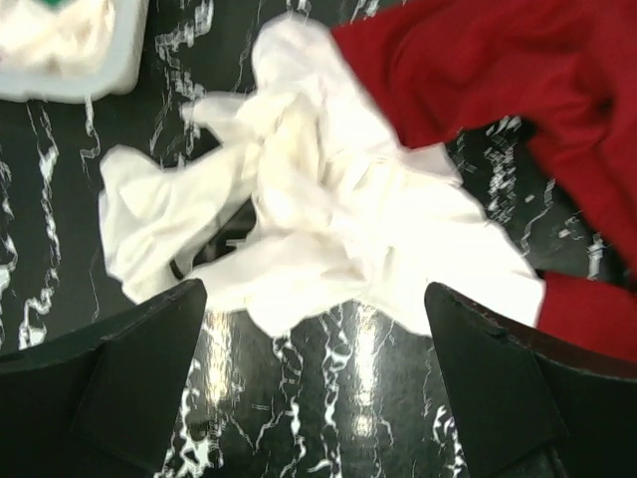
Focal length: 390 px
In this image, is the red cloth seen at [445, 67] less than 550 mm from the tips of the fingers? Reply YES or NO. YES
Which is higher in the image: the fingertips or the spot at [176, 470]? the fingertips
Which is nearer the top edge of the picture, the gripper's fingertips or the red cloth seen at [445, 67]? the red cloth seen at [445, 67]
